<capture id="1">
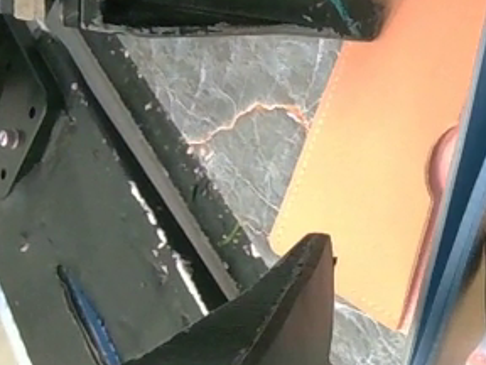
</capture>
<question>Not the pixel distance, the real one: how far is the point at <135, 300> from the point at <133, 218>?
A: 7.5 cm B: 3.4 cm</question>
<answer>B</answer>
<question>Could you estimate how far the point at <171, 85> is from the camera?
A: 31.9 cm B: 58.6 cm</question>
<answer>A</answer>
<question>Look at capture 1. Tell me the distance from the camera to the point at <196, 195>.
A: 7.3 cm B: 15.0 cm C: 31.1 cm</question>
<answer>C</answer>
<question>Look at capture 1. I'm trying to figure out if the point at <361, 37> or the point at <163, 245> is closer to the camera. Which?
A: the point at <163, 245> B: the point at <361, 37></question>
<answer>B</answer>
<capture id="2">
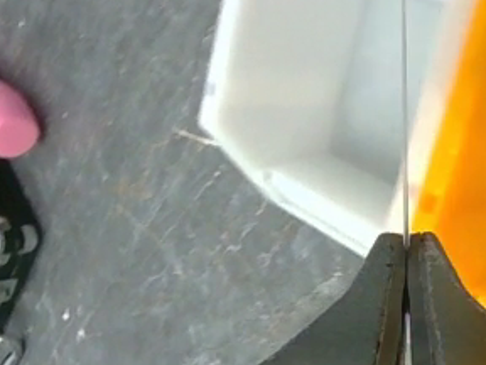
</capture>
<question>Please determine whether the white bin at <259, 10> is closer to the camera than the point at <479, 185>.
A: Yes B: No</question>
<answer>B</answer>
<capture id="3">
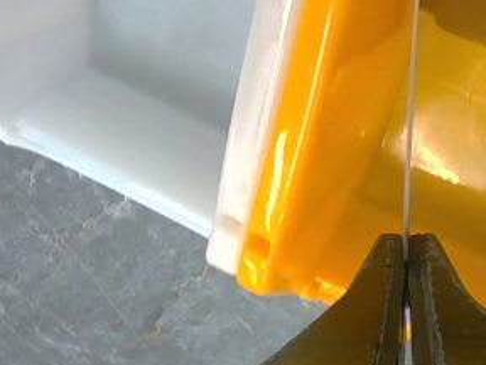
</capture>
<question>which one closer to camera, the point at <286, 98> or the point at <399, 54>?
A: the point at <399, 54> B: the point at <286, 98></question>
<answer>B</answer>
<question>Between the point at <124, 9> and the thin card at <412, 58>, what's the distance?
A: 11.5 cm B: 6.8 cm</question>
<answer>A</answer>
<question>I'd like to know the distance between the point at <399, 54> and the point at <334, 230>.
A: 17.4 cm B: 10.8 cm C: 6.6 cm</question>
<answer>C</answer>
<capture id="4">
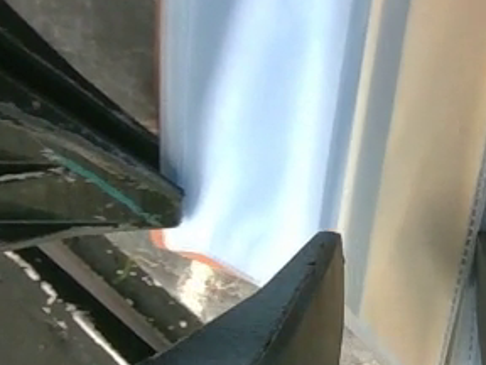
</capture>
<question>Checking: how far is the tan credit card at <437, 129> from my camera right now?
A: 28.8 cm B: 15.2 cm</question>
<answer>B</answer>
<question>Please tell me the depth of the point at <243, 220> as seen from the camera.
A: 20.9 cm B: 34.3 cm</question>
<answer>A</answer>
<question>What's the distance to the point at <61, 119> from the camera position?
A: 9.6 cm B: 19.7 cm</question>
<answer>B</answer>
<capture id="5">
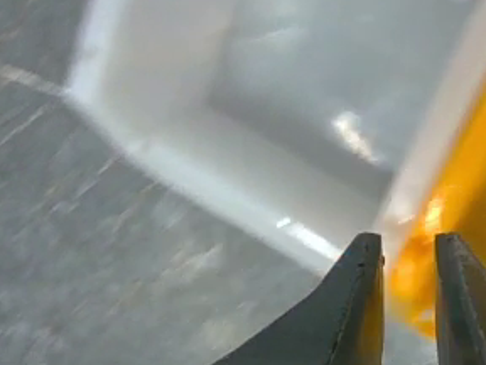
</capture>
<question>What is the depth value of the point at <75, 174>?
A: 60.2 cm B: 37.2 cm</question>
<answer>B</answer>
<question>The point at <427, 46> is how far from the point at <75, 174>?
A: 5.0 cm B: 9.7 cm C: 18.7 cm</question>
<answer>C</answer>
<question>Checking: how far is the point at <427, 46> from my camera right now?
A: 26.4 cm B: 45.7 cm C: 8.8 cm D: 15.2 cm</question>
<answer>A</answer>
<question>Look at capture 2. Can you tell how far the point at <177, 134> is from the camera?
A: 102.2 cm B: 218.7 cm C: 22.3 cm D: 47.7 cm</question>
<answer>D</answer>
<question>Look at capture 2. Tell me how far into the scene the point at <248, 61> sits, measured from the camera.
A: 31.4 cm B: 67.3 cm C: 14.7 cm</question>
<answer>A</answer>
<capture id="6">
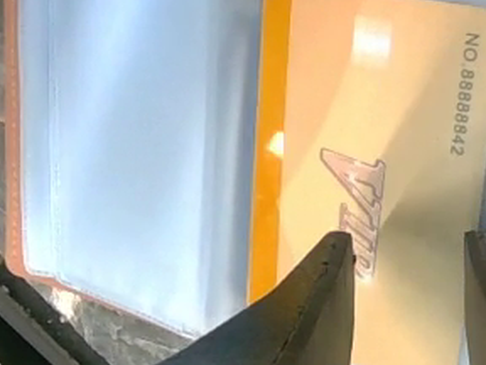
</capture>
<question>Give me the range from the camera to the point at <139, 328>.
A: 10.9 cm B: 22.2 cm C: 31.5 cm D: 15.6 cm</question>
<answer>B</answer>
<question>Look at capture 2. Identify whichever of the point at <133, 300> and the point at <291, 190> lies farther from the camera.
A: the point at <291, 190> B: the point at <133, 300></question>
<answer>B</answer>
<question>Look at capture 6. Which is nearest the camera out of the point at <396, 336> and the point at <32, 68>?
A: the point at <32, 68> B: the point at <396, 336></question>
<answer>B</answer>
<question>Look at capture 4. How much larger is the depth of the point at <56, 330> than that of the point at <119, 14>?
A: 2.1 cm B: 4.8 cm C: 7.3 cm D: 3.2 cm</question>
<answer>B</answer>
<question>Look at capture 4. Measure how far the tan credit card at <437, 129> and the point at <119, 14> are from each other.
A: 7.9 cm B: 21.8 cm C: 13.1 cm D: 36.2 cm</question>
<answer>C</answer>
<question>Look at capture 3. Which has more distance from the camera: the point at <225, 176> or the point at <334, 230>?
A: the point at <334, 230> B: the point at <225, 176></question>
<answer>A</answer>
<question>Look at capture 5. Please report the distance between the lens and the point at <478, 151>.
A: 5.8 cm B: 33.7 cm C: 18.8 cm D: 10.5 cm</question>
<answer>C</answer>
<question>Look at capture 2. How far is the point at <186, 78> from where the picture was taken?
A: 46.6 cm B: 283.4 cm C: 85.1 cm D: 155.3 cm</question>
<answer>A</answer>
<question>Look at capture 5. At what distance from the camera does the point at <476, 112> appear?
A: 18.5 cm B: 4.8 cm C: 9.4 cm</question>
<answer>A</answer>
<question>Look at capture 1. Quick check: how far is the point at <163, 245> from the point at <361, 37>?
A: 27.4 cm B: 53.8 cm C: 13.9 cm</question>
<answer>C</answer>
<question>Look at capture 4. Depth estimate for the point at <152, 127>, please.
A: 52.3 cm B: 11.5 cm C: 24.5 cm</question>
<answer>C</answer>
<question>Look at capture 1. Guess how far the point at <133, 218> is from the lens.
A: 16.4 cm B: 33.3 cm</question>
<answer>B</answer>
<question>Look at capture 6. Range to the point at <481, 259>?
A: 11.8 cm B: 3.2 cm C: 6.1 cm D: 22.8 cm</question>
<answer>A</answer>
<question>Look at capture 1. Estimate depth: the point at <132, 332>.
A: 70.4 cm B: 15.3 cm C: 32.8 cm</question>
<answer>C</answer>
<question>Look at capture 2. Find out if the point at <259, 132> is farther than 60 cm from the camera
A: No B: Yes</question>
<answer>A</answer>
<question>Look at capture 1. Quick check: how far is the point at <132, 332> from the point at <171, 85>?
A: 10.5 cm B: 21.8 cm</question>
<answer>A</answer>
